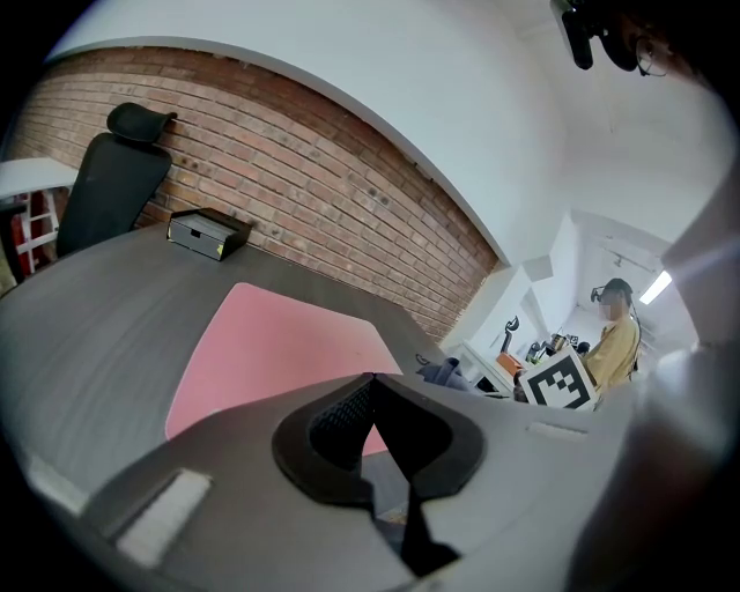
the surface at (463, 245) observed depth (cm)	104.0
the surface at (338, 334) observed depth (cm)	45.0
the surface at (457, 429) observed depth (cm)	4.6
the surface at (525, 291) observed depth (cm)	126.2
